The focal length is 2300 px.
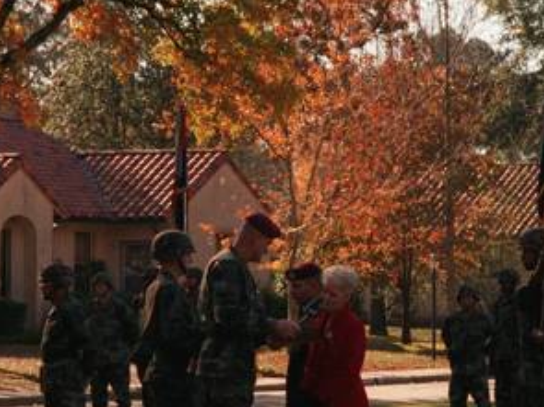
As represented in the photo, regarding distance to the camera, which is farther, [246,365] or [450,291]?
[450,291]

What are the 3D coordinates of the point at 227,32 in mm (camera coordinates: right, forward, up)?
(-750, 39148, 2911)

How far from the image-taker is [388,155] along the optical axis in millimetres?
55462

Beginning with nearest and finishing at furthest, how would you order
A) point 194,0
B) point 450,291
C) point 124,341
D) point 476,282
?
point 124,341 → point 194,0 → point 450,291 → point 476,282

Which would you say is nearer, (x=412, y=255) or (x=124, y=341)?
(x=124, y=341)

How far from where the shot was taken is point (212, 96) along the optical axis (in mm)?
41082

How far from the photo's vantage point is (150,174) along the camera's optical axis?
62.7m

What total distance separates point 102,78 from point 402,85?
2474 cm

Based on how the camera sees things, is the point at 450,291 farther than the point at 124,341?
Yes

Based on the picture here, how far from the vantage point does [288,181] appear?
5540 cm

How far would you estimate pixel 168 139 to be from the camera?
7568cm

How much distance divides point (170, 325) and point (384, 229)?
41.3m

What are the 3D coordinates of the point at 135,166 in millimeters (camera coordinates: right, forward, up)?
(-3758, 63571, 1015)

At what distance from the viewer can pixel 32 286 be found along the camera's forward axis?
185 ft

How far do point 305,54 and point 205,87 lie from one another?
15.6 m

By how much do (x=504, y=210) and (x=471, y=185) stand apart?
442 cm

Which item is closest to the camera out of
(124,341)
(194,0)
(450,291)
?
(124,341)

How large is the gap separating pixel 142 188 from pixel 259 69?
2145cm

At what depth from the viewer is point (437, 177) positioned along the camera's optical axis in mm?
57571

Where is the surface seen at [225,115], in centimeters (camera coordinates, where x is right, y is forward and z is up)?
(-83, 4176, 160)

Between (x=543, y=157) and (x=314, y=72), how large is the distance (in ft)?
94.5

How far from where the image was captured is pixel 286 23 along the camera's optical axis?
43626 mm

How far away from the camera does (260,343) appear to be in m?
14.1
